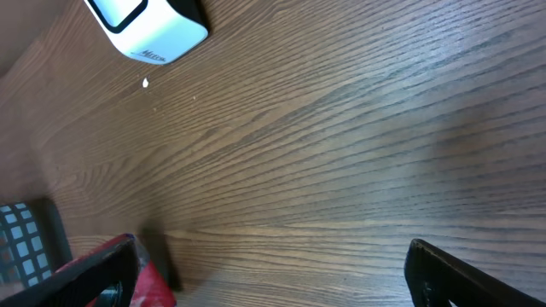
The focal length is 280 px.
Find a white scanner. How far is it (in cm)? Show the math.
Pixel: (154, 29)
Edge pixels: (106, 32), (207, 32)
Span in the image = 207 - 106 = 101 px
Real span ≈ 10.1 cm
Depth = focal length * real span / span in the image = 280 * 10.1 / 101 = 28.0 cm
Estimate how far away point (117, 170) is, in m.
0.441
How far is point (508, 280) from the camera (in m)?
0.200
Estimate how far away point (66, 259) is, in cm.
58.8
